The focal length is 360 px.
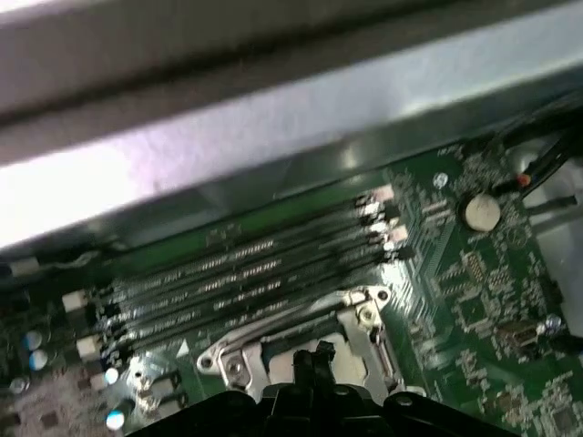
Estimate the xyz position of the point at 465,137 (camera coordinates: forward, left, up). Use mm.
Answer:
(197, -96, 47)

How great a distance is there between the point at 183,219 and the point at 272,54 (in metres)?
0.14

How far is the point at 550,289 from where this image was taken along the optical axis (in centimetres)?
19.9

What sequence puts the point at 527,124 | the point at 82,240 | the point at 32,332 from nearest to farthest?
1. the point at 82,240
2. the point at 32,332
3. the point at 527,124

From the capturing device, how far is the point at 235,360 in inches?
6.87

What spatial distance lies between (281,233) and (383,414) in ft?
0.34

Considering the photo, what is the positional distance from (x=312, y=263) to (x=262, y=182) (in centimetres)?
6.4

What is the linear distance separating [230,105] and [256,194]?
4.74 inches

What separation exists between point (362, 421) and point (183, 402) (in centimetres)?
11.5

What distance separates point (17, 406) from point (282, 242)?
14.5 centimetres

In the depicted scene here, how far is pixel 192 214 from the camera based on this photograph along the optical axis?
0.16m

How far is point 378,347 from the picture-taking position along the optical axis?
0.18 m

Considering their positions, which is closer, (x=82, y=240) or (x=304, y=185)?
(x=82, y=240)

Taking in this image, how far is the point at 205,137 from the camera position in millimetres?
34

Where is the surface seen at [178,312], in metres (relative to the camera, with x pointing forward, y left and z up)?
(0.176, 0.055, -0.044)

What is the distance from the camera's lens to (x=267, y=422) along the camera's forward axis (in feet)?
0.28

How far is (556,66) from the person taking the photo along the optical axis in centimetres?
3.9

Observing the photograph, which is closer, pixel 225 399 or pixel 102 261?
pixel 225 399

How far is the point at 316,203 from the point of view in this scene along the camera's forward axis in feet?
0.61

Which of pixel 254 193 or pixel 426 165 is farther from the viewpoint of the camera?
pixel 426 165

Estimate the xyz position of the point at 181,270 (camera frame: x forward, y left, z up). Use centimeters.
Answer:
(17.7, 5.3, -2.3)

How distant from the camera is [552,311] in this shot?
200 millimetres

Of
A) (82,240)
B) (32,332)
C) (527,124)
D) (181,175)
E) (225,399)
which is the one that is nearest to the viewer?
(181,175)
